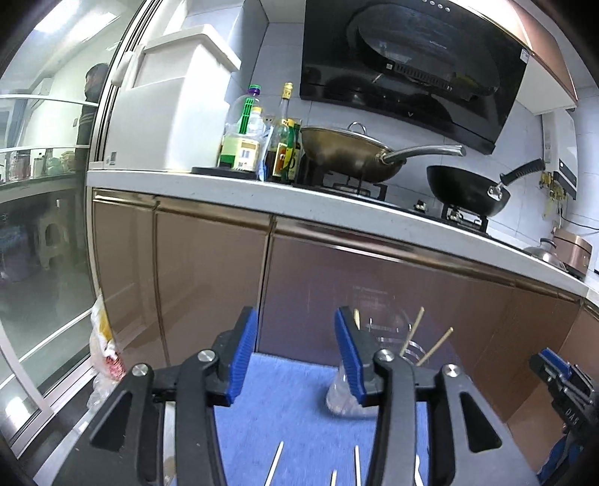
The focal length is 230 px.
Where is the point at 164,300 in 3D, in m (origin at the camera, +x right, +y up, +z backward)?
(-0.309, -0.113, -0.464)

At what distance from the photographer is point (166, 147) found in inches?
14.44

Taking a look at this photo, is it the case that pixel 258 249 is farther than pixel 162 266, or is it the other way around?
pixel 162 266

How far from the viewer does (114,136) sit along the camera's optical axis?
1.225 ft

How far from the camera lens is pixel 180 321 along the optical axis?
0.473 meters

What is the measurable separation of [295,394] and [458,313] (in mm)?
364

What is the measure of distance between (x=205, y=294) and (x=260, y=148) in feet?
1.301

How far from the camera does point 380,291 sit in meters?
0.387

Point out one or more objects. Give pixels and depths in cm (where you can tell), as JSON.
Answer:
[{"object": "cabinets", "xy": [209, 269], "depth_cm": 42.2}, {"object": "black pan", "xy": [464, 190], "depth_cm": 50.6}, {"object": "brass wok", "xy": [348, 153], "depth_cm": 53.2}, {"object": "mat", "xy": [291, 403], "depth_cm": 33.9}, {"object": "plastic bag", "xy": [101, 336]}, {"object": "white counter", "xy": [337, 201], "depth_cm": 34.8}]

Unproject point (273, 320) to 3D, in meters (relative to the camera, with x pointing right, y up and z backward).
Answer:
(-0.045, -0.134, -0.433)

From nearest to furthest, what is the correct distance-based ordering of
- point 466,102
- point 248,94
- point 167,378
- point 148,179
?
point 167,378, point 148,179, point 248,94, point 466,102

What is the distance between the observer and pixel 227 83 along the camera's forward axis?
0.496 m

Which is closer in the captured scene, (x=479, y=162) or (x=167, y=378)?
(x=167, y=378)

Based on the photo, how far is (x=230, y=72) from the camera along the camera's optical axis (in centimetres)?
48.7

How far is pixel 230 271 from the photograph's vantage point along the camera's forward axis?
0.416m

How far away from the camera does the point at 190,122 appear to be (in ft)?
1.305

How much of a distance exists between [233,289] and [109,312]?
1.609 ft

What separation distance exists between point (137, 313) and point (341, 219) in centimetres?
56.3
